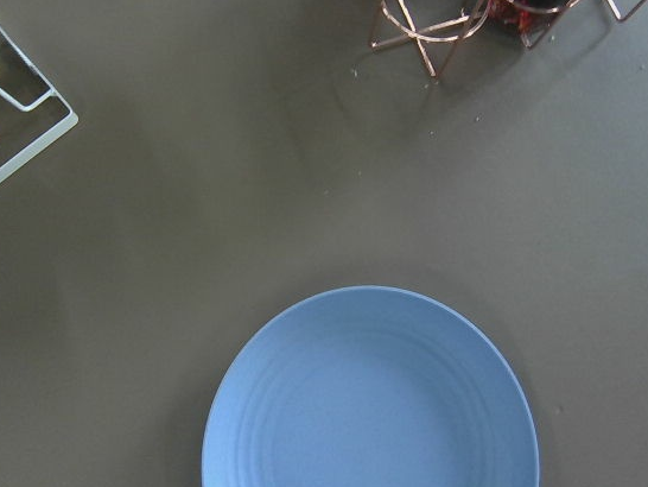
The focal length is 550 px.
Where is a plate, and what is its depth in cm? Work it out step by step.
Pixel: (369, 404)
Endpoints: (213, 403), (526, 403)
Apparent size = 526 - 213 = 313 px
True size: about 21.4 cm
Distance from the camera = focal length * true size / apparent size = 550 * 21.4 / 313 = 37.6 cm
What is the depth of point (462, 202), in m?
0.438
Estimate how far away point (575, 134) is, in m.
0.457
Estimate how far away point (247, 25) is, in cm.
46.4
